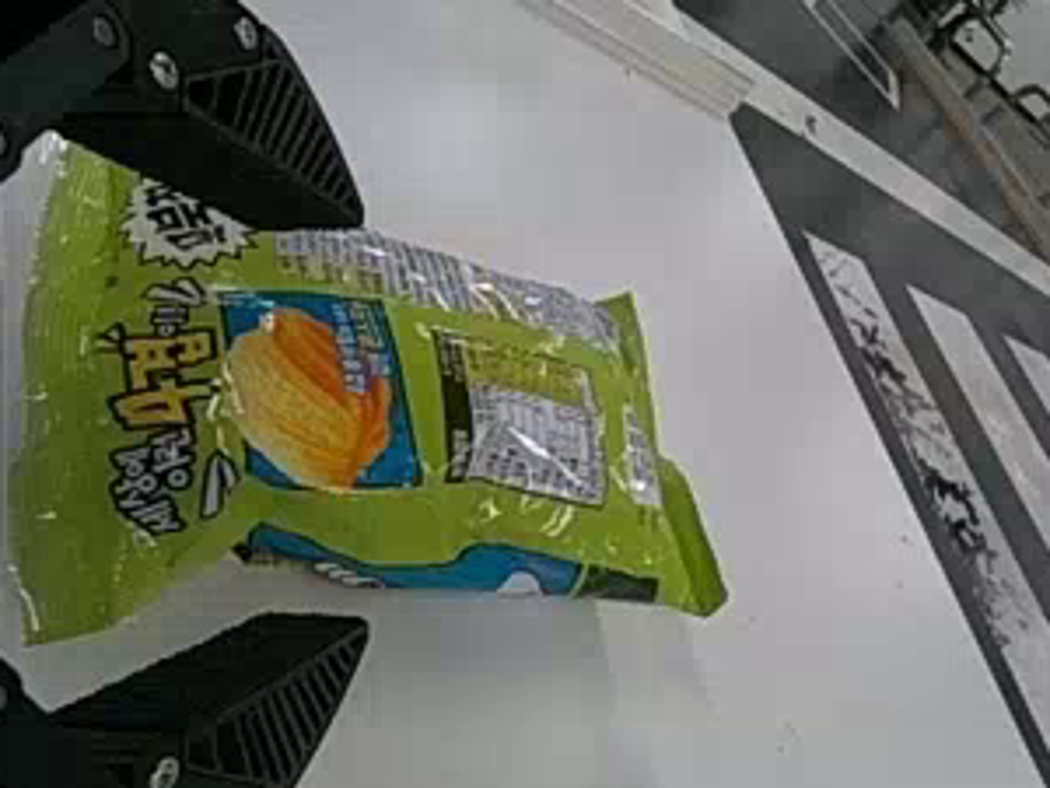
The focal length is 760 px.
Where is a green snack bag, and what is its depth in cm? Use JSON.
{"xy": [348, 408], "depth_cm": 22.1}
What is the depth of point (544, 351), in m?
0.282
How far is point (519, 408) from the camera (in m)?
0.254
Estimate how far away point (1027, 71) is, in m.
10.911
